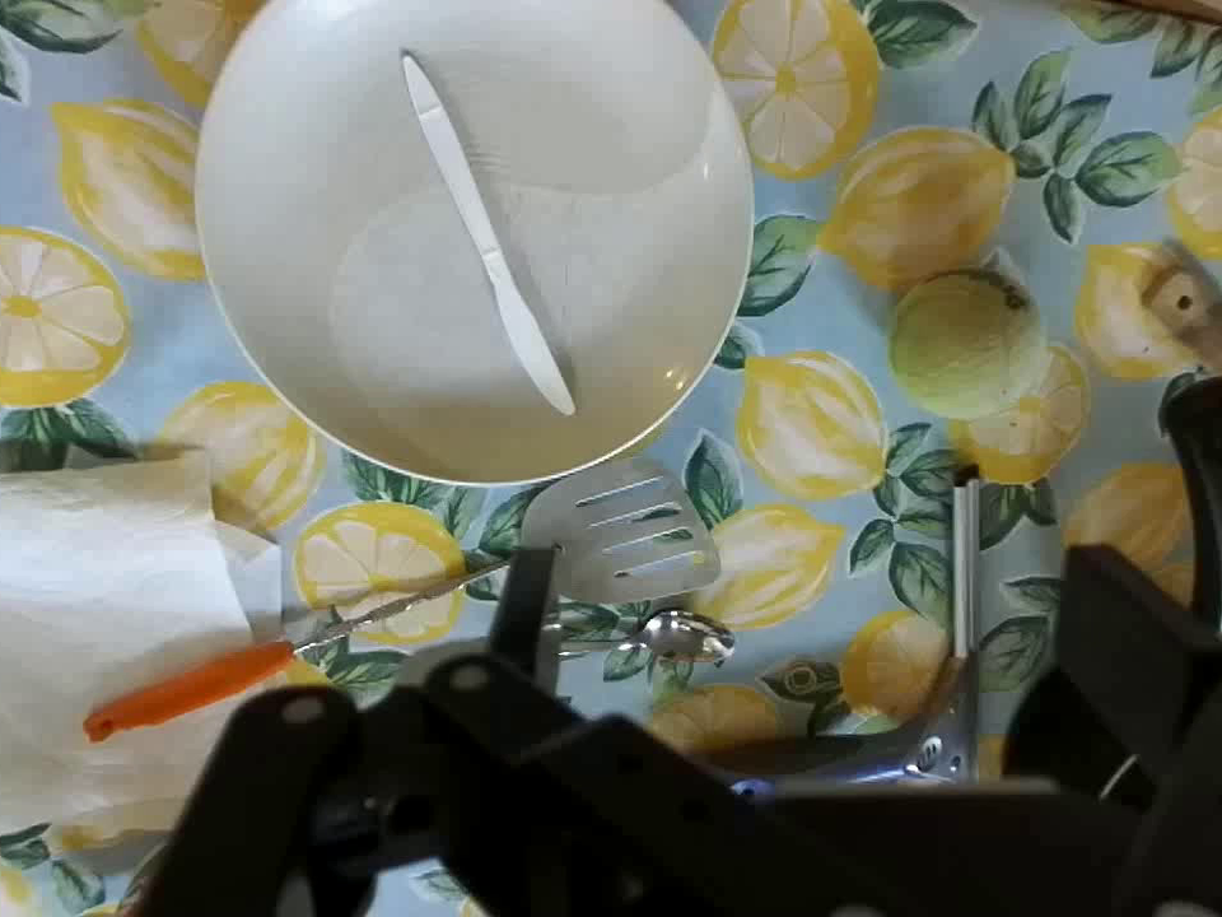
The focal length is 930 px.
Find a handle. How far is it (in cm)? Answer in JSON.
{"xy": [239, 670], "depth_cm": 43.9}
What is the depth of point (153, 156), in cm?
36.7
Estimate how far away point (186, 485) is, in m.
0.41
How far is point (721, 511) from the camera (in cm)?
46.6
